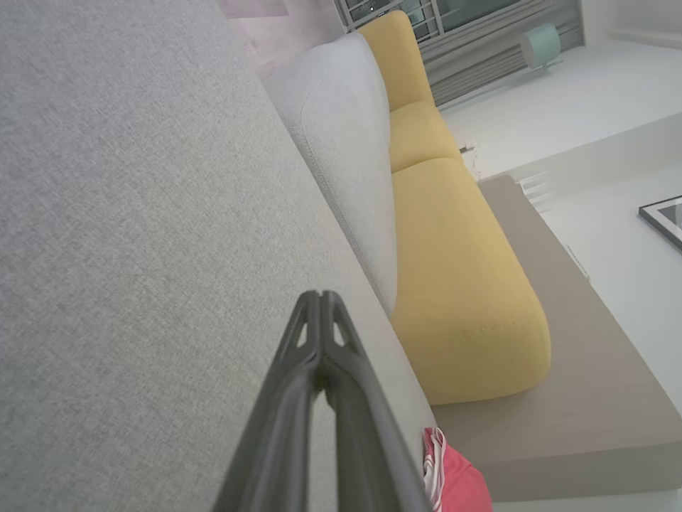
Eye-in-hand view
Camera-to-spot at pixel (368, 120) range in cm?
118.2 centimetres.

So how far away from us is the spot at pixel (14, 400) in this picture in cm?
10.9 centimetres.

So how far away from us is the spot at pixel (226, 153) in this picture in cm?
26.5 centimetres.

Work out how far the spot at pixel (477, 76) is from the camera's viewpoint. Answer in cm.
353.2 centimetres.

